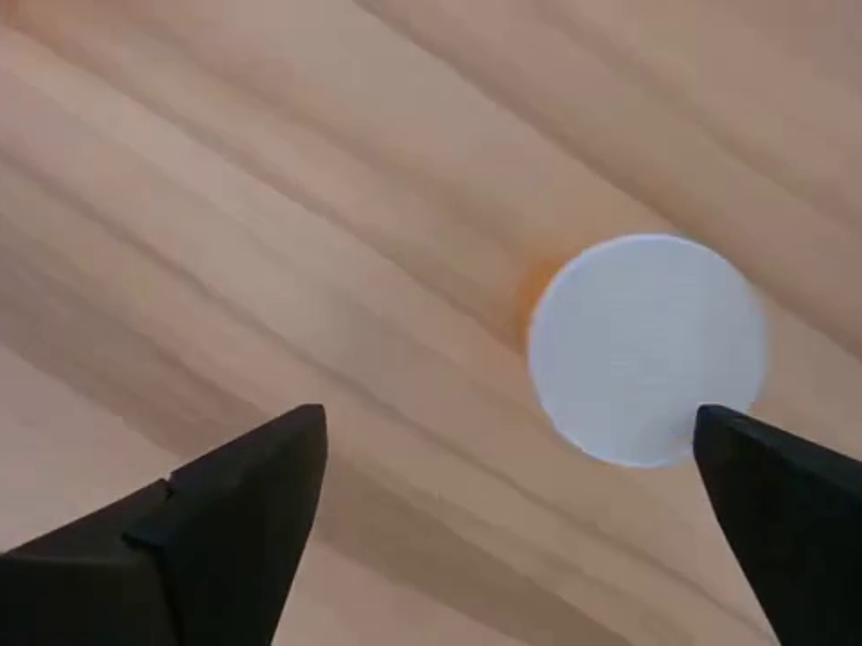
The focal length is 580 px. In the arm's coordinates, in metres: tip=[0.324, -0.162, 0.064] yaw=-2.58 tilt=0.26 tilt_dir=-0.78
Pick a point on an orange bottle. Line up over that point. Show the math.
Orange bottle: at (647, 350)
Spot straight below the gripper: (510, 364)
Error right in the picture: about 0.025 m
Error up in the picture: about 0.014 m
Picture right, in the arm's axes = (cos(yaw), sin(yaw)) = (cos(-2.58), sin(-2.58)) = (-0.846, -0.533)
Picture up, in the arm's axes = (-sin(yaw), cos(yaw)) = (0.533, -0.846)
Move = error right * picture right + error up * picture up = 0.025 * (-0.846, -0.533) + 0.014 * (0.533, -0.846) = (-0.014, -0.025) m
New position = tip + move = (0.324, -0.162) + (-0.014, -0.025) = (0.310, -0.187) m
Length of the move = sqrt((-0.014)^2 + (-0.025)^2) = 0.029 m
Lined up to begin with (within 0.02 m)? 0.029 >= 0.02, so no
